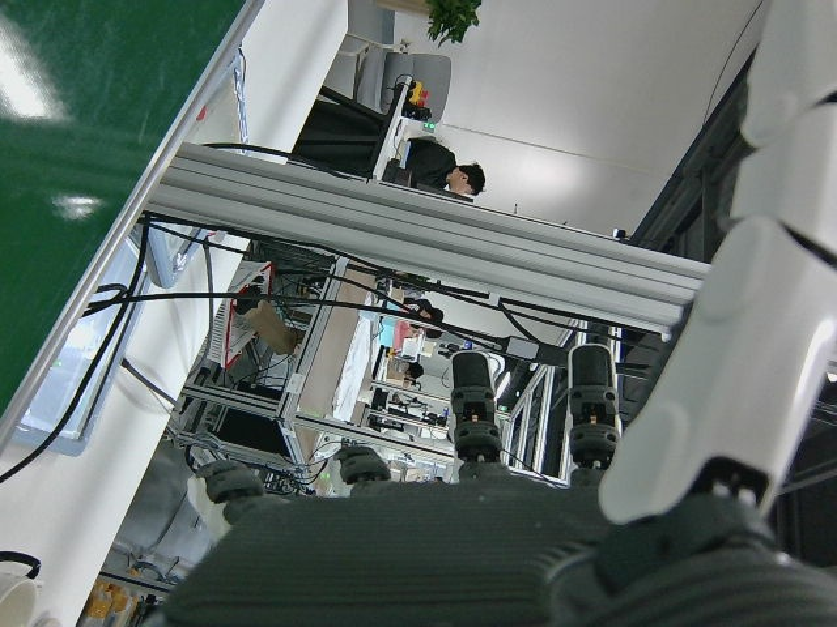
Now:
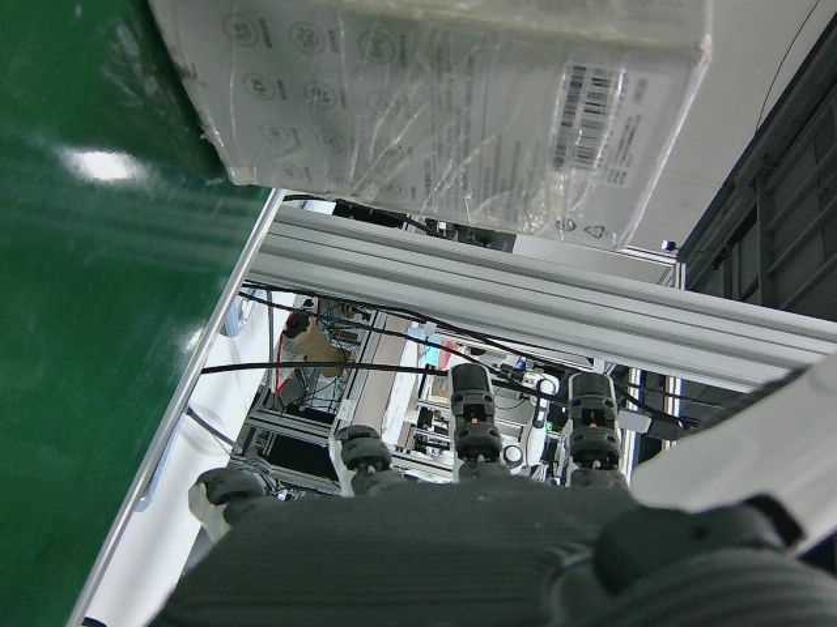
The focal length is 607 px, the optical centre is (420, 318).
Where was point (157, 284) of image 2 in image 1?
[56, 173]
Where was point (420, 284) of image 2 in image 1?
[331, 220]
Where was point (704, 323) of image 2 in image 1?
[583, 259]
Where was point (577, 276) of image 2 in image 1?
[474, 216]
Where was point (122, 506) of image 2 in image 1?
[23, 371]
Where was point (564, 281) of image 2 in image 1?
[463, 221]
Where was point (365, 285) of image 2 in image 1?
[279, 220]
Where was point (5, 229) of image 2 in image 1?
out of view
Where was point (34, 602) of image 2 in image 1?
out of view
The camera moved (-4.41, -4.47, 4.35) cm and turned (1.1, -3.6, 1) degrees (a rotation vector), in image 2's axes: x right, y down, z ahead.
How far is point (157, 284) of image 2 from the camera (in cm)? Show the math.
In image 1: (56, 173)
Lens distortion: small
Corrected for the turn = (56, 173) rotated by (-1.1, 3.6, -1) degrees = (105, 196)
Disparity in y = 196 - 284 = -88 px
Pixels from centre = 196 - 318 = -122 px
Depth = (focal length × move down - pixels from centre × move ahead) / disparity = (607 × (-4.47) - (-122) × 4.35) / (-88) = (-2713.29 - (-530.7)) / (-88) = -2182.59 / (-88) = 24.8 cm
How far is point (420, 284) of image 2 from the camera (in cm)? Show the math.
In image 1: (331, 220)
Lens distortion: small
Corrected for the turn = (331, 220) rotated by (-1.1, 3.6, -1) degrees = (368, 234)
Disparity in x = 368 - 420 = -52 px
Pixels from centre = 368 - 420 = -52 px
Depth = (focal length × move right - pixels from centre × move ahead) / disparity = (607 × (-4.41) - (-52) × 4.35) / (-52) = (-2676.87 - (-226.2)) / (-52) = -2450.67 / (-52) = 47.1 cm
